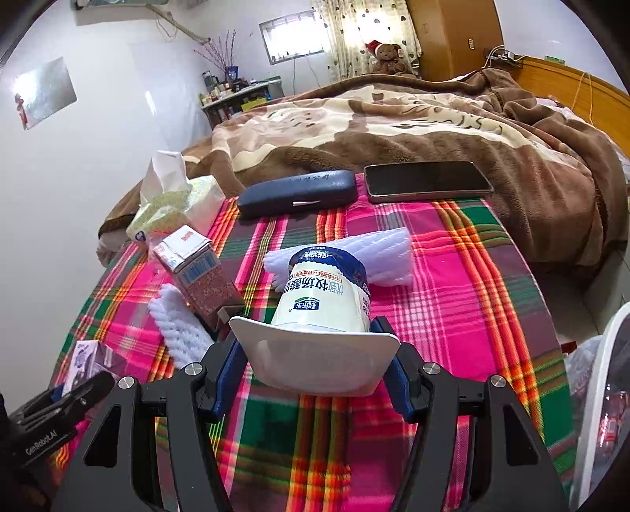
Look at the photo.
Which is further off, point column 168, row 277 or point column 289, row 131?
I'd go with point column 289, row 131.
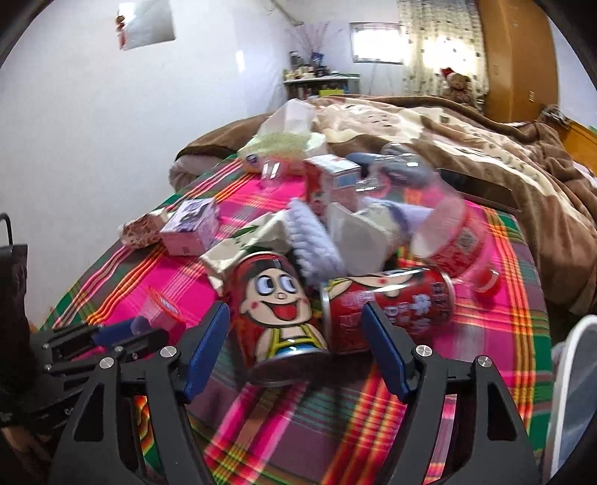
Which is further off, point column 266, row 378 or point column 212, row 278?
I'd go with point column 212, row 278.
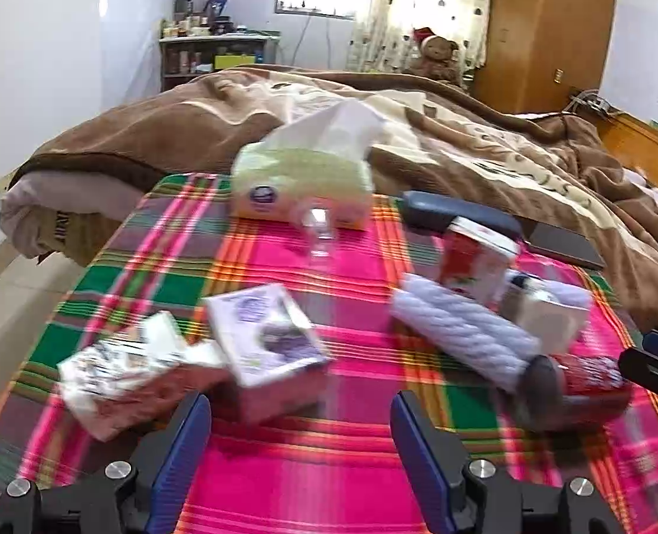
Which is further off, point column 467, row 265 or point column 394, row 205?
I'd go with point column 394, row 205.
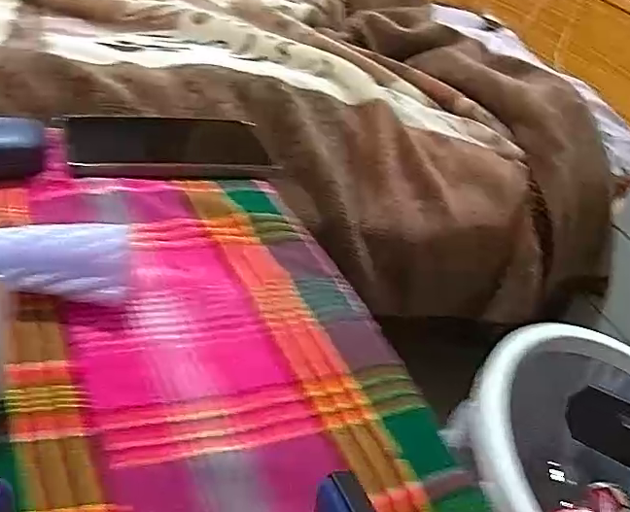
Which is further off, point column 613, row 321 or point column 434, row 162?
I'd go with point column 613, row 321.
